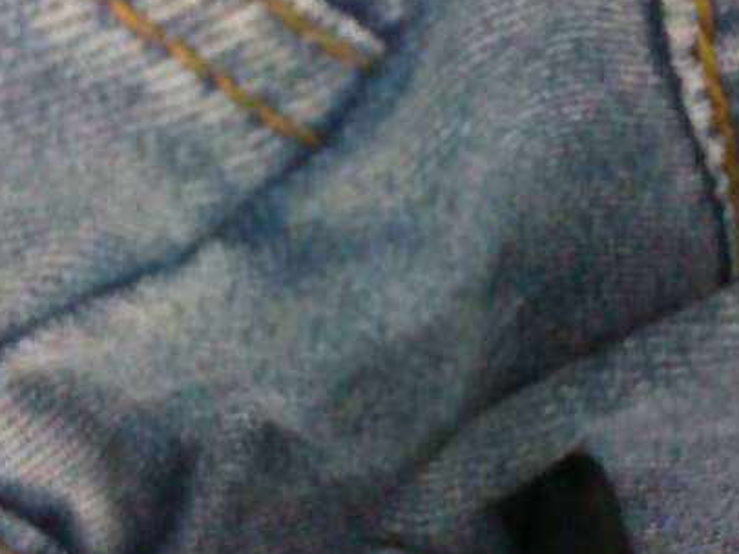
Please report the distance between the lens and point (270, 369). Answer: Close to 0.108m.
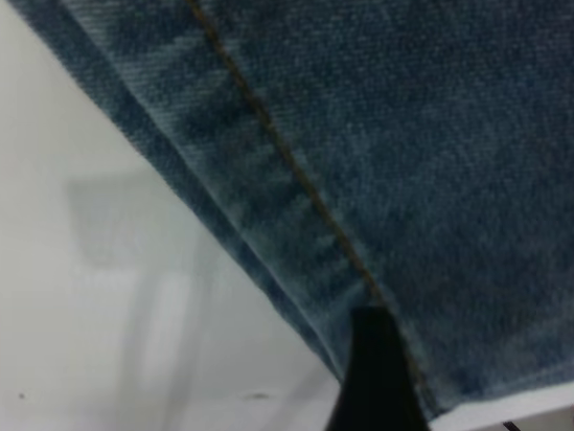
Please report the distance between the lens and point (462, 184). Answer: Close to 0.124m.
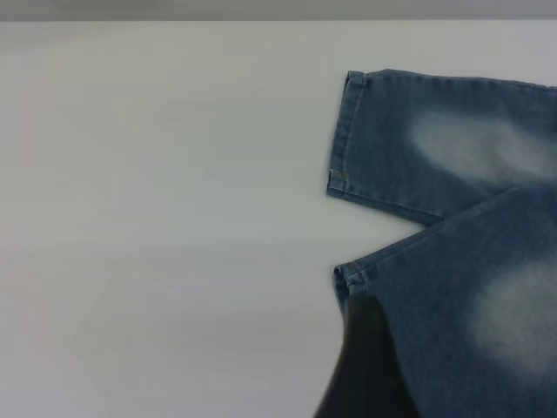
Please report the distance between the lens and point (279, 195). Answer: Close to 0.538m.
